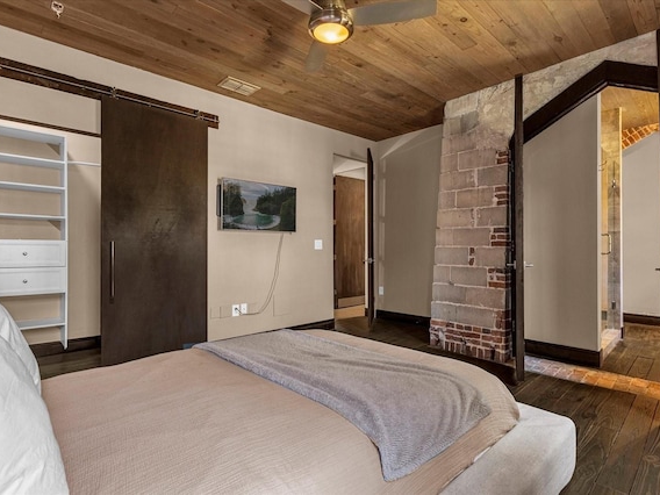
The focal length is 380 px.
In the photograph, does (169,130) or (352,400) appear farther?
(169,130)

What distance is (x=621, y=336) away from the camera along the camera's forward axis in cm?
428

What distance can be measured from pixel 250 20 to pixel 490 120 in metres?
2.39

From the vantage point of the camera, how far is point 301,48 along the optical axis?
120 inches

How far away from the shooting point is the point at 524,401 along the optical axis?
8.56 ft

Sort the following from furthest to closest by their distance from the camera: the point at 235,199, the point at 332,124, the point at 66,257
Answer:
the point at 332,124 → the point at 235,199 → the point at 66,257

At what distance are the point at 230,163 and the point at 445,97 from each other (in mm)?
2423

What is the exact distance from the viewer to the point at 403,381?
1344 millimetres

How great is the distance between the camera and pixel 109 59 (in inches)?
129

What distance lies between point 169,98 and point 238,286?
2012mm

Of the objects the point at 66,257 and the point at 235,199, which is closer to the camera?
the point at 66,257

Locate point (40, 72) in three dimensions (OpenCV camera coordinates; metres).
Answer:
(-2.27, -1.37, 3.00)

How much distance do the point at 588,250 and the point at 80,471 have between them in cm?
394

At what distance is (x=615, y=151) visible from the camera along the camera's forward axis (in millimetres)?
4299

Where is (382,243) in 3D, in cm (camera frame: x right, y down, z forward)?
(80, -6, 565)

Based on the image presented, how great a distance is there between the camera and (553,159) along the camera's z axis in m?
3.68

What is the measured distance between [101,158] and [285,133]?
205 centimetres

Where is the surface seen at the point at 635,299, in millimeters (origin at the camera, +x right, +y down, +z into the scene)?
(4265, 725, 5168)

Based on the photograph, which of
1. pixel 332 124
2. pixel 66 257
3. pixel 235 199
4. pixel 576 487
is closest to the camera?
pixel 576 487

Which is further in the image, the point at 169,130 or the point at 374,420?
the point at 169,130

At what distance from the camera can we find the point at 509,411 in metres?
1.48

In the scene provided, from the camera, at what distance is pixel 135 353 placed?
11.0 feet

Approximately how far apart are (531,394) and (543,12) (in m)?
2.69
